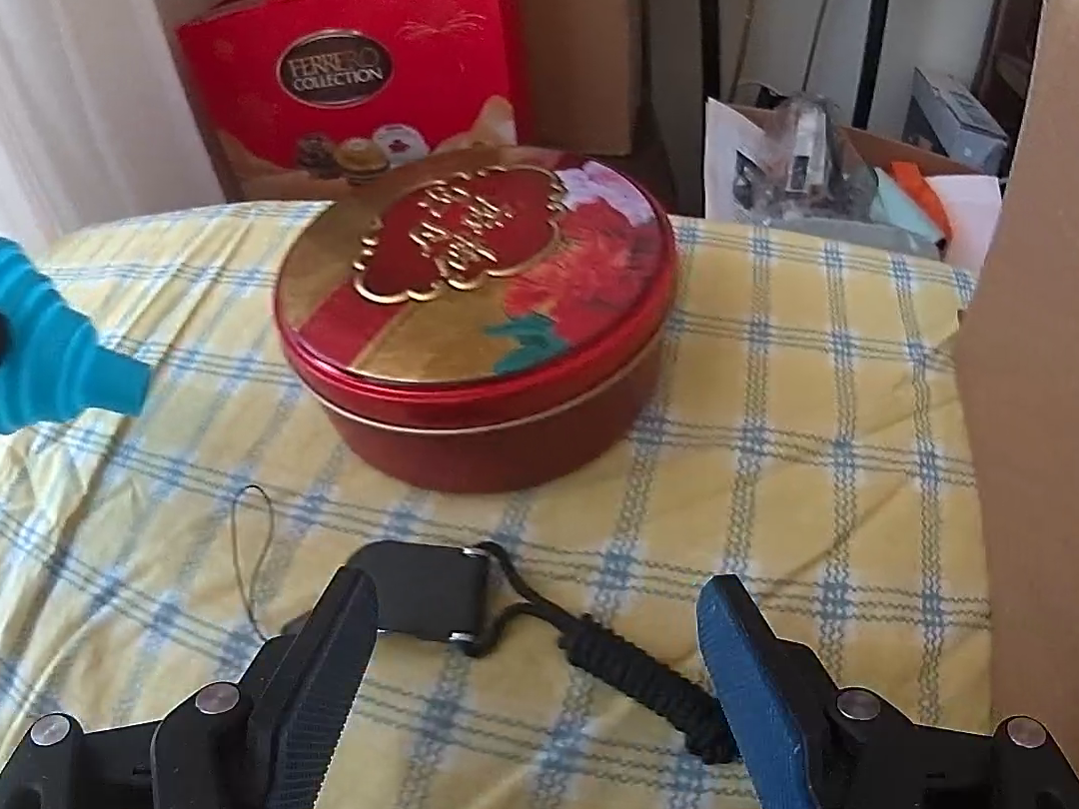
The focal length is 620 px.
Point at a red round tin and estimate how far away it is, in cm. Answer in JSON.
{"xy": [472, 321], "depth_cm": 13.9}
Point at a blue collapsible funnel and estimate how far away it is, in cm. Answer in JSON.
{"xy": [55, 371], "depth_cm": 14.0}
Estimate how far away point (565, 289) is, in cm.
14.2
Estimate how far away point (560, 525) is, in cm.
15.9
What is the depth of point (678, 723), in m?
0.119
